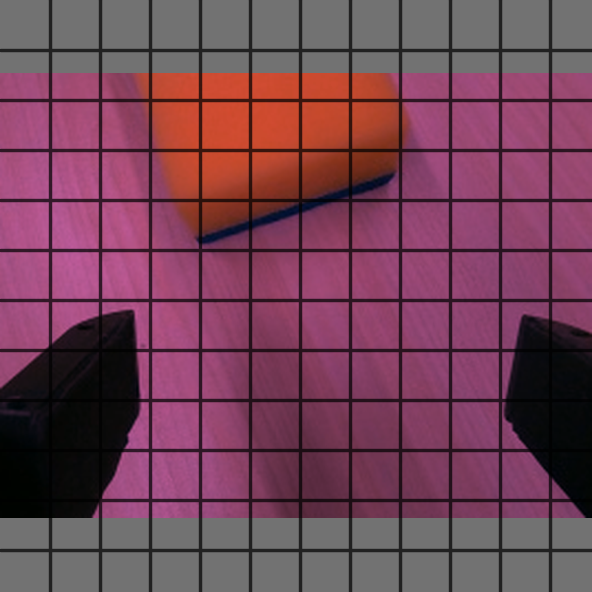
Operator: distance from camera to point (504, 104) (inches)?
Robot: Around 6.7 inches.
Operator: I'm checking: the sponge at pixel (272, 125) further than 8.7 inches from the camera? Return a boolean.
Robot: False
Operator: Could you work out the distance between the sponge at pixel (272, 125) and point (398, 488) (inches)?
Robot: Around 4.4 inches.
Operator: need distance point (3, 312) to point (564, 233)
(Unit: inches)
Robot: Around 7.4 inches.
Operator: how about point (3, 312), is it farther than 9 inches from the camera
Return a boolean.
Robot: False
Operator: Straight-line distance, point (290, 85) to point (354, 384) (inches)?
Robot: Around 3.5 inches.
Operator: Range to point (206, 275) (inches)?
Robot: Around 6.3 inches.
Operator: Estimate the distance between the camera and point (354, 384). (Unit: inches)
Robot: Around 5.9 inches.
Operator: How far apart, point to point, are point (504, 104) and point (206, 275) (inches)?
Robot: Around 4.7 inches.
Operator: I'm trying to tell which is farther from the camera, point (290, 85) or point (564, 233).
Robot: Point (564, 233).
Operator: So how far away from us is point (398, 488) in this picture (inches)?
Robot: Around 5.7 inches.
